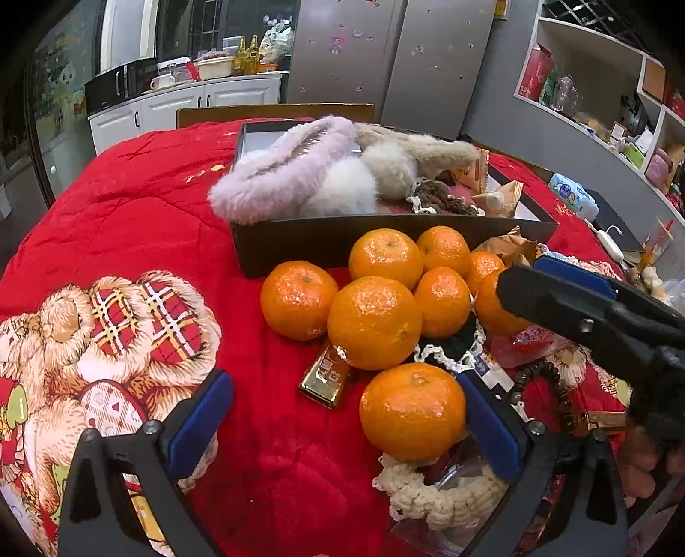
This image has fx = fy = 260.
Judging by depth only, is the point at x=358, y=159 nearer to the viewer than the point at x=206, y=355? No.
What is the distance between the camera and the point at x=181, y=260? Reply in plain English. Around 149 mm.
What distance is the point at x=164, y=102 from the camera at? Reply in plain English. About 943 mm from the camera.
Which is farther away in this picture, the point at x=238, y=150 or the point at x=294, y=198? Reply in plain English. the point at x=238, y=150
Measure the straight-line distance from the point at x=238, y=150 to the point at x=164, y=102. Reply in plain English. Approximately 1571 mm.
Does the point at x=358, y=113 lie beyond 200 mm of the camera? Yes.
